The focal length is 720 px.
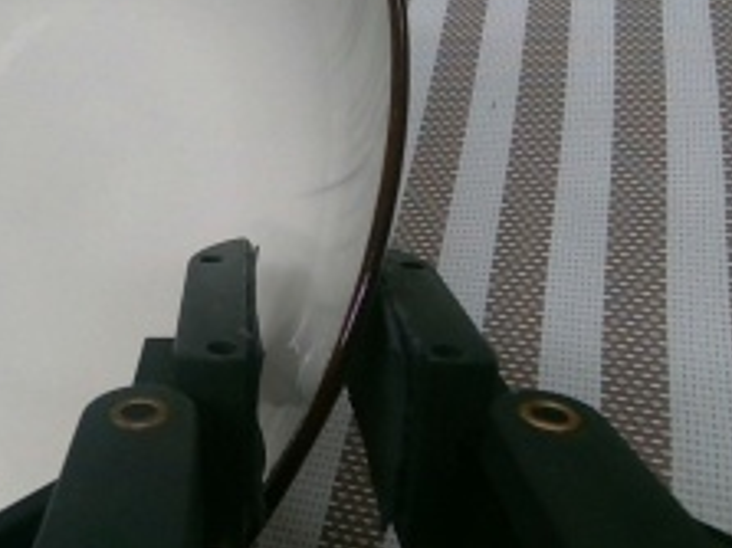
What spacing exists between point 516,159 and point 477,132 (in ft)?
0.043

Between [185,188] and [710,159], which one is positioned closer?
[185,188]

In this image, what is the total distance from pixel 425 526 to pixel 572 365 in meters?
0.074

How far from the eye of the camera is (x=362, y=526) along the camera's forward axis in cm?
13.2

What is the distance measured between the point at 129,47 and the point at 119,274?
5.0cm

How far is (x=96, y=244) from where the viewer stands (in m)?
0.148

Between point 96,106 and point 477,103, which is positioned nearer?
point 96,106

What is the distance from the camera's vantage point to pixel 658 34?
19.7cm

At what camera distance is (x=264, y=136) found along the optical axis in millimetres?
124

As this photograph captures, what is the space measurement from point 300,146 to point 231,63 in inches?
1.11

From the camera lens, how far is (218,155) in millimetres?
132

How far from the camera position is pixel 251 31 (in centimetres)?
12.8

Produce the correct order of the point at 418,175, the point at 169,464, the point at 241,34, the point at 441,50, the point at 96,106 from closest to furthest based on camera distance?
the point at 169,464 → the point at 241,34 → the point at 96,106 → the point at 418,175 → the point at 441,50

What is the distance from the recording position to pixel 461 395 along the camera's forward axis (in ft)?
0.245

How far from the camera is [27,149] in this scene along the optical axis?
0.159 m

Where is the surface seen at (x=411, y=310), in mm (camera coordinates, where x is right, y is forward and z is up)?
(5, 85, -4)

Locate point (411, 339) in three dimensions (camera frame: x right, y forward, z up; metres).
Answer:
(0.005, 0.078, -0.007)

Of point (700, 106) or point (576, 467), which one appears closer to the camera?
point (576, 467)

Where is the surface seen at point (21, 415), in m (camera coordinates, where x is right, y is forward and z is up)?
(-0.074, 0.144, -0.031)

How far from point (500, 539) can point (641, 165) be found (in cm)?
12.4

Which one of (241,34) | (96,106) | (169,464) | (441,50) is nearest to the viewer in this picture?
(169,464)

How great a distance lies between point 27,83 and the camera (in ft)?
0.524

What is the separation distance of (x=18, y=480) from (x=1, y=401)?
2.0 centimetres
